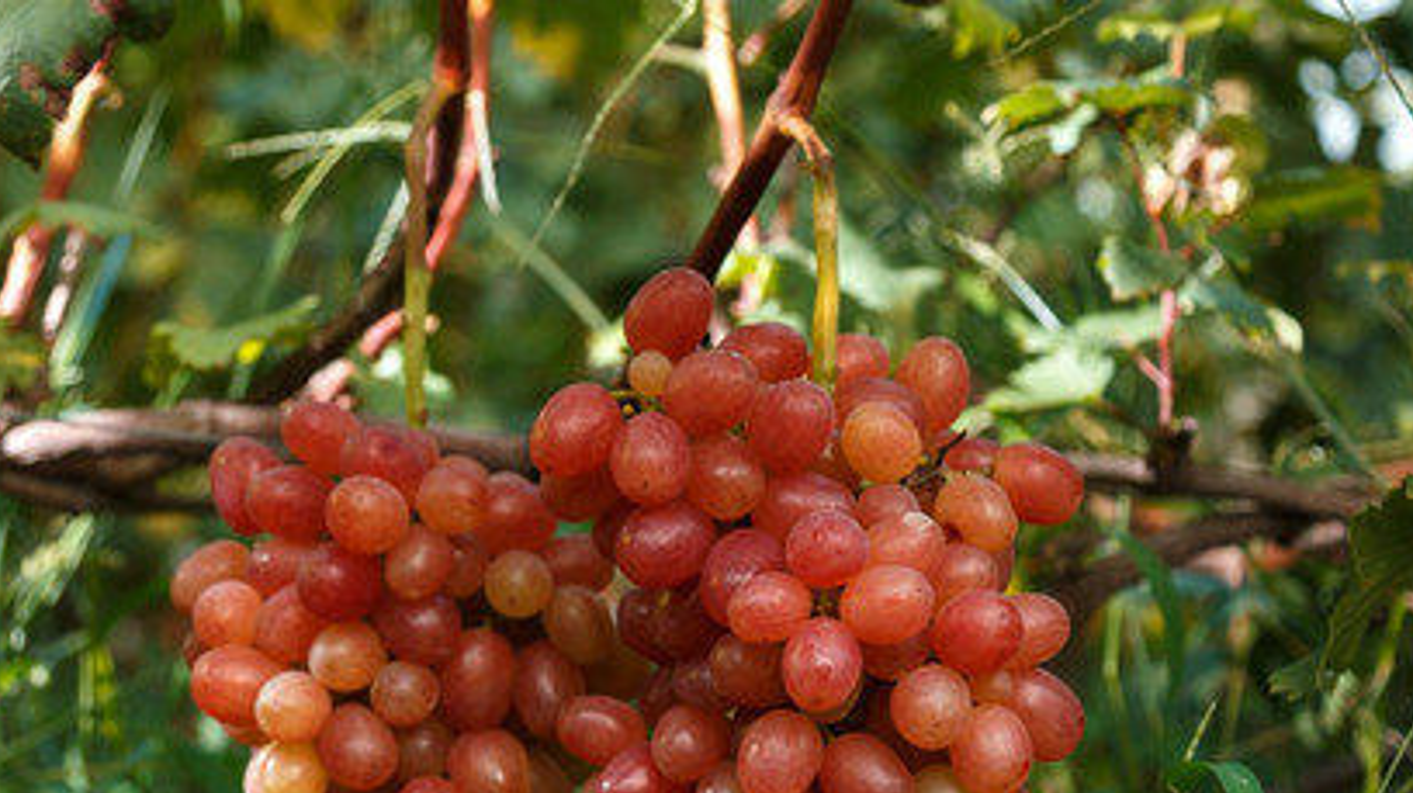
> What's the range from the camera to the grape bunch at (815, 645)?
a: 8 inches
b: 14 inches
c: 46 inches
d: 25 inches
d
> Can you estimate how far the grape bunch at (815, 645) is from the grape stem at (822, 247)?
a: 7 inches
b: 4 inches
b
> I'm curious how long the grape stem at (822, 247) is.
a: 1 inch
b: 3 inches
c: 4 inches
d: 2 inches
b
